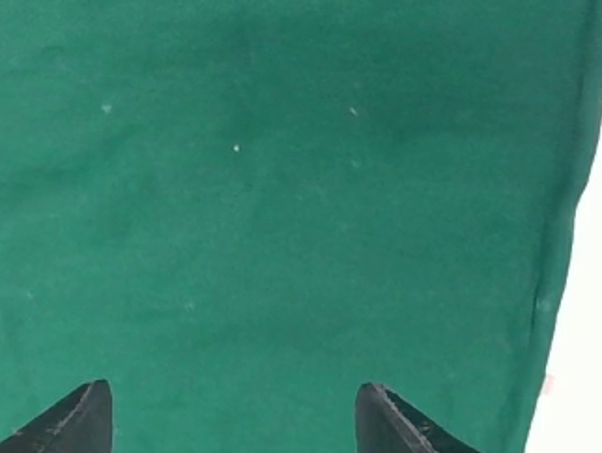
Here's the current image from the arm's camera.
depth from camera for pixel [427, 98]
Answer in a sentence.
The range from the camera to pixel [427, 98] is 192 mm.

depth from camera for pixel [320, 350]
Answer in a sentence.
The range from the camera to pixel [320, 350] is 235 mm.

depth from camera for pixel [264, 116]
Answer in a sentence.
The range from the camera to pixel [264, 116] is 203 mm.

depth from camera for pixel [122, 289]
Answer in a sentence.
The range from the camera to pixel [122, 289] is 239 mm.

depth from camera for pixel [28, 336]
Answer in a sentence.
The range from the camera to pixel [28, 336] is 257 mm.

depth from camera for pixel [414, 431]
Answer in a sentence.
The range from the camera to pixel [414, 431] is 110 mm.

